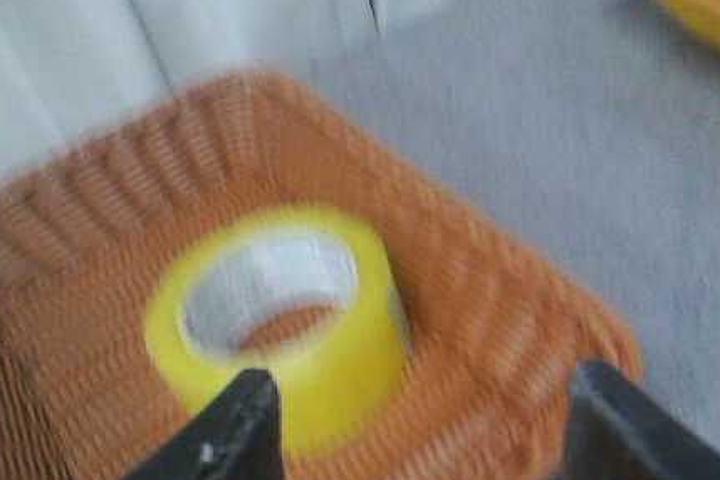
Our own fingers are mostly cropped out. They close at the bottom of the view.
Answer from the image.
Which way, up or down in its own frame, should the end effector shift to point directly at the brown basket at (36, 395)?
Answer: down
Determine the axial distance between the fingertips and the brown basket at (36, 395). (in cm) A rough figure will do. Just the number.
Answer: 25
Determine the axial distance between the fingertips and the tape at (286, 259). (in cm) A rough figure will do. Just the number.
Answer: 27
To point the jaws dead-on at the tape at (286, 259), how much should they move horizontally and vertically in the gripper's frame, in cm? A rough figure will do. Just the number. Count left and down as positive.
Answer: [6, 8]
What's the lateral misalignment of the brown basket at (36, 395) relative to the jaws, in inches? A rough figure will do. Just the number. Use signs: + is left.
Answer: 7
